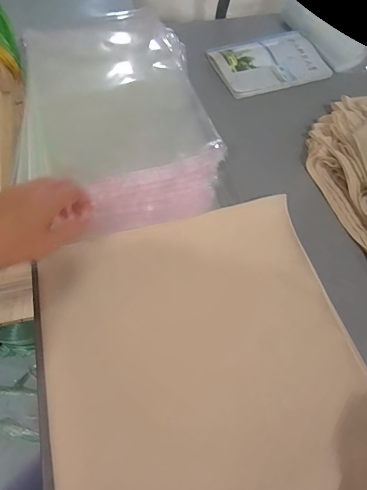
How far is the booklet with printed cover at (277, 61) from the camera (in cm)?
63.7
